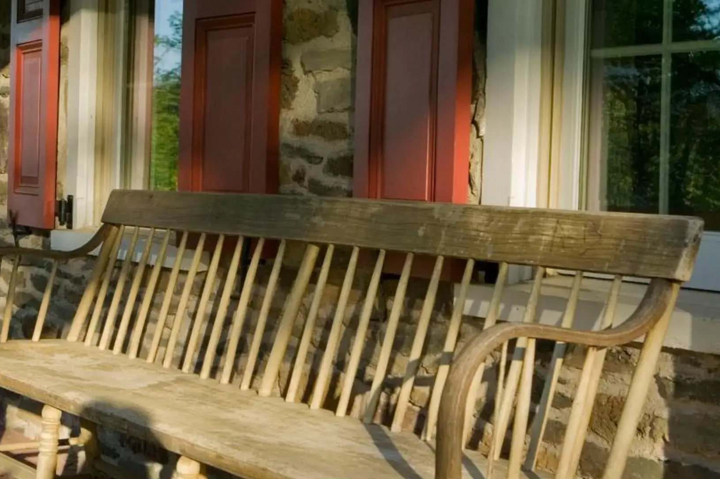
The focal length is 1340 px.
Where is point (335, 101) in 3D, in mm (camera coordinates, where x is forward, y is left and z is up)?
(3886, 72, 398)

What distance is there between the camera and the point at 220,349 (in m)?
4.40

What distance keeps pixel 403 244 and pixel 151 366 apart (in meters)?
1.01

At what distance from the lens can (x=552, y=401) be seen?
10.4 ft

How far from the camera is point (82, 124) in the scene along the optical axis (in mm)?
5153

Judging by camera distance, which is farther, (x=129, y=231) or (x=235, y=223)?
(x=129, y=231)

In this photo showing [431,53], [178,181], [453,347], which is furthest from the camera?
[178,181]

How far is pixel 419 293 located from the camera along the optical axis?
3.55 m

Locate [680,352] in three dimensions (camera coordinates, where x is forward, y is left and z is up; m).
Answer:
(2.87, -0.66, -0.24)

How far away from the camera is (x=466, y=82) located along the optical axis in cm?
333

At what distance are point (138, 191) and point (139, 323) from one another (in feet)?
1.62

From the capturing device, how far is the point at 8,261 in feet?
18.4

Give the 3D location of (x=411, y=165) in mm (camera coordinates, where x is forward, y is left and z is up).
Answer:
(3495, -133, 193)

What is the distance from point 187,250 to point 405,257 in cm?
121

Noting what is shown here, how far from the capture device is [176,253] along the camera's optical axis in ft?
13.7

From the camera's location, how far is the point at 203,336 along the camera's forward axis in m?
4.48

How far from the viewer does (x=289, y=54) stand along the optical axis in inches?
160

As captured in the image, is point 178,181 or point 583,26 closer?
point 583,26

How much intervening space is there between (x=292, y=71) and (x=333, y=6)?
0.26 metres

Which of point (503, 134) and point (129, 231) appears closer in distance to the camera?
point (503, 134)

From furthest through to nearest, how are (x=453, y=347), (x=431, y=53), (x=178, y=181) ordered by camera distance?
(x=178, y=181), (x=431, y=53), (x=453, y=347)

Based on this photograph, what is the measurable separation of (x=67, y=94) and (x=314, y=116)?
5.52 ft

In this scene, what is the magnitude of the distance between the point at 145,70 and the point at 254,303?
4.18 feet
